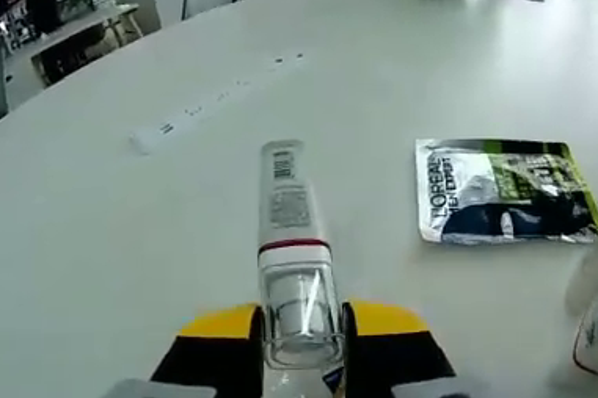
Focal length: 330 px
1. Tell me how far into the scene the smaller white bottle at (x=303, y=337) sits, measured from the camera. Answer in a sentence.
The camera is 3.5 in from the smaller white bottle at (x=303, y=337).
2. Width across the smaller white bottle at (x=303, y=337), please. Answer in a sentence.
I'd put it at 1.0 in.
